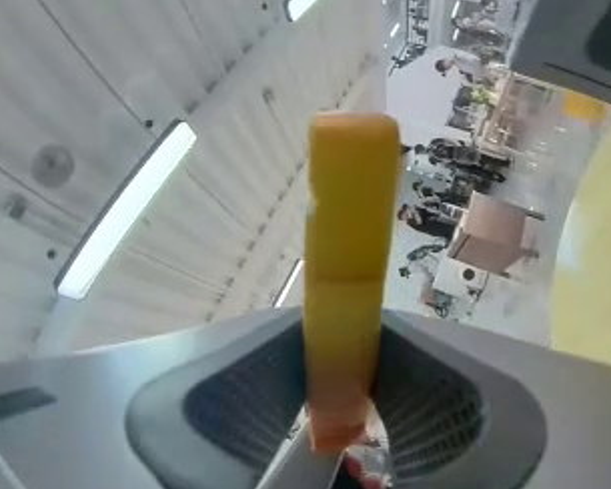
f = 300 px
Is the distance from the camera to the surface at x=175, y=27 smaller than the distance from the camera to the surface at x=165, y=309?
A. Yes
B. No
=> A
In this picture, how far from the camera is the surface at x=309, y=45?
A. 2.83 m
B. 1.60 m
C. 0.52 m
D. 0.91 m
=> A
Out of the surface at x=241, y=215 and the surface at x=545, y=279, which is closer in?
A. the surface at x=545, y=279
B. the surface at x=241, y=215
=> A
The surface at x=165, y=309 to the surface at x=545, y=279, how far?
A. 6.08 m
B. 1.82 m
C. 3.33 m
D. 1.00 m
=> C
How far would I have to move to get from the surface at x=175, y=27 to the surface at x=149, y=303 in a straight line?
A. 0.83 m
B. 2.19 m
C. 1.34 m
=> B
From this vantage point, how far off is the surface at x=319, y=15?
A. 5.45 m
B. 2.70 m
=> B
